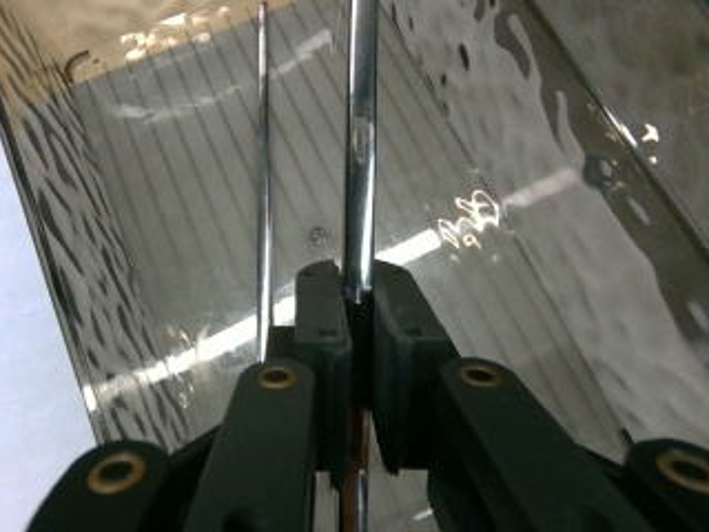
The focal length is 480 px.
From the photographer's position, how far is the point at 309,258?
7.66 inches

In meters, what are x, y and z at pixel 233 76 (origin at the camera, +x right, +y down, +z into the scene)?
(-0.055, -0.086, 0.213)

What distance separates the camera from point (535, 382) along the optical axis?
189 mm

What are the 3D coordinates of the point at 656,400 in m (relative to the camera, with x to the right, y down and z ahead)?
(0.097, 0.044, 0.165)

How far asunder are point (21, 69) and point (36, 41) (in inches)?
2.06

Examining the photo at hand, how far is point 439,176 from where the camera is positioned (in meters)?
0.21

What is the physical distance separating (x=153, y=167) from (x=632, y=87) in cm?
18.7

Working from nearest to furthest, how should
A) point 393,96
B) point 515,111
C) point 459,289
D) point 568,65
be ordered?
point 568,65, point 515,111, point 459,289, point 393,96

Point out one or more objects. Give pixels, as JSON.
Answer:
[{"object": "metal chopstick", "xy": [357, 142]}]

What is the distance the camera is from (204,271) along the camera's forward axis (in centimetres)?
19.0

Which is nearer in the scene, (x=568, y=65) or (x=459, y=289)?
(x=568, y=65)

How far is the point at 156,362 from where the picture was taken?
16.9 centimetres

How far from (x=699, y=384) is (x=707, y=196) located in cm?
6.5

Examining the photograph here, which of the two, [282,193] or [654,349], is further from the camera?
[282,193]

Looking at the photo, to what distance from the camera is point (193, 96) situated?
20.9 centimetres

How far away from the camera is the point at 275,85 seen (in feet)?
0.70

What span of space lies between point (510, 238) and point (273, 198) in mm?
99

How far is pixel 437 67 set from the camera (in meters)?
0.20
